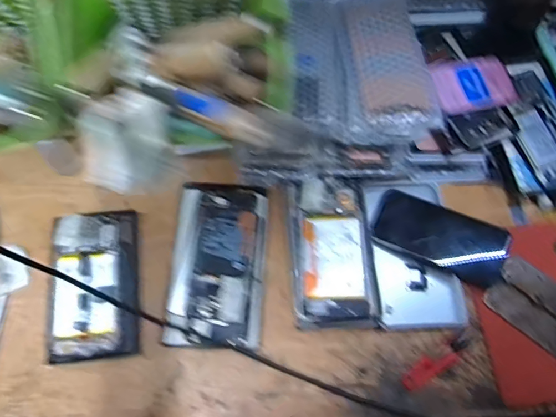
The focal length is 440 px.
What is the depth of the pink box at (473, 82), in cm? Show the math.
Edges: (436, 91), (509, 76)
Real size across the line of sight ~ 9.5 cm
Size in pixels = sqrt((509 - 436)**2 + (91 - 76)**2) = 75 px
Distance = focal length * real size / size in pixels = 440 * 9.5 / 75 = 55.7 cm
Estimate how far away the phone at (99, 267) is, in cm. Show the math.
Edges: (93, 212), (93, 360)
Real size across the line of sight ~ 17.2 cm
Size in pixels = 360 - 212 = 148 px
Distance = focal length * real size / size in pixels = 440 * 17.2 / 148 = 51.1 cm
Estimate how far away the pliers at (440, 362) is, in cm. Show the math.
Edges: (403, 385), (472, 337)
Real size across the line of sight ~ 9.5 cm
Size in pixels = sqrt((472 - 403)**2 + (385 - 337)**2) = 84 px
Distance = focal length * real size / size in pixels = 440 * 9.5 / 84 = 49.8 cm
